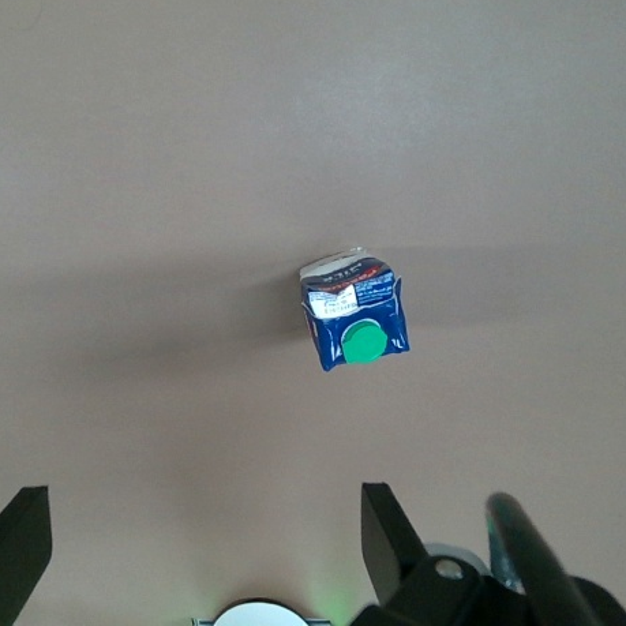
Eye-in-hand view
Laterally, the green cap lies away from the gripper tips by 10.6 centimetres right.
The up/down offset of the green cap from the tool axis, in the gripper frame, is 0.4 centimetres up.
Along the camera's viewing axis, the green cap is 39.2 centimetres out.
